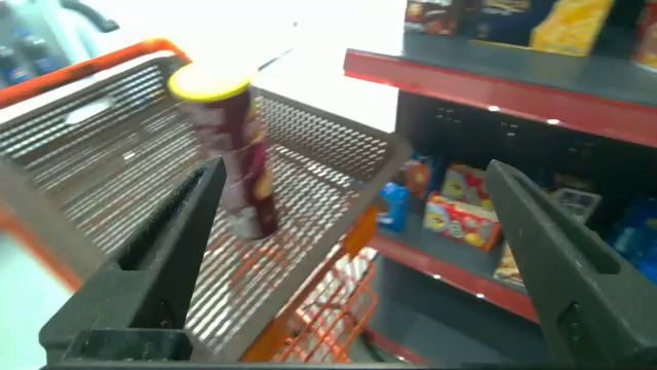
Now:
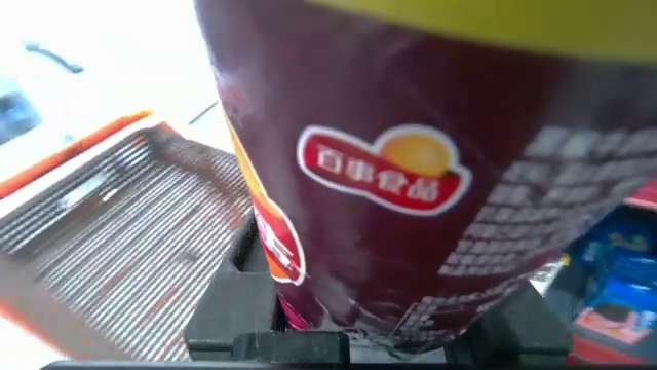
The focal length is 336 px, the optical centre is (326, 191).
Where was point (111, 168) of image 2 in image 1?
[117, 93]
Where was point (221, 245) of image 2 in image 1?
hidden
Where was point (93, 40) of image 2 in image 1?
[128, 0]
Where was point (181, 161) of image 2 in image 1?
hidden
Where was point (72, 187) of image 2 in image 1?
[77, 107]
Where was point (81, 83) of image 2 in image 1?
[112, 40]
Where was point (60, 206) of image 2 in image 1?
[63, 123]
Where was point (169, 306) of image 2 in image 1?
hidden
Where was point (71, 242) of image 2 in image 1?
[69, 159]
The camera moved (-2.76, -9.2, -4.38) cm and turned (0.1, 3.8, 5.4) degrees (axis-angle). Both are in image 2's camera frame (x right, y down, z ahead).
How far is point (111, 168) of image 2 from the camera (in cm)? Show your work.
Match in image 1: (117, 93)
Lens distortion: small
With the camera's turn undone = (117, 93) rotated by (-0.1, -3.8, -5.4) degrees = (76, 111)
Shift in y = 111 - 168 = -57 px
Pixels from centre = 111 - 191 = -80 px
Depth = (focal length × move down - pixels from centre × move ahead) / shift = (336 × (-9.2) - (-80) × (-4.38)) / (-57) = (-3091.2 - 350.4) / (-57) = -3441.6 / (-57) = 60.4 cm
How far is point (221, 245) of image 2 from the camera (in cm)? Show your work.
Match in image 1: hidden, so can't triangulate
Depth by eye ≈ 53.7 cm
